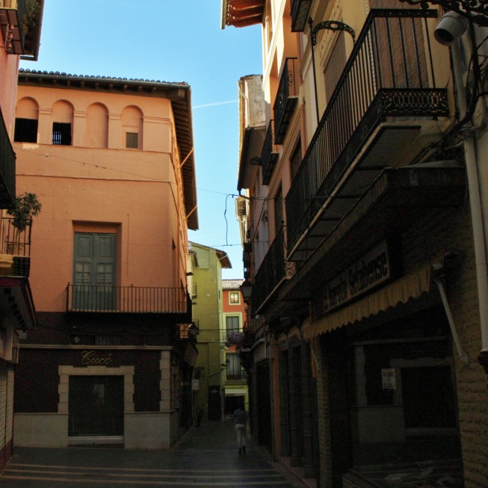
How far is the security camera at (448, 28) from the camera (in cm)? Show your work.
Opposite edges: (460, 14), (440, 44)
Physical size ≈ 25.9 cm
Size in the image = √((460 − 440)² + (44 − 14)²) = 36 px
Focal length ≈ 660 px
Depth = focal length × physical size ÷ size in the image = 660 × 25.9 ÷ 36 = 474.8 cm
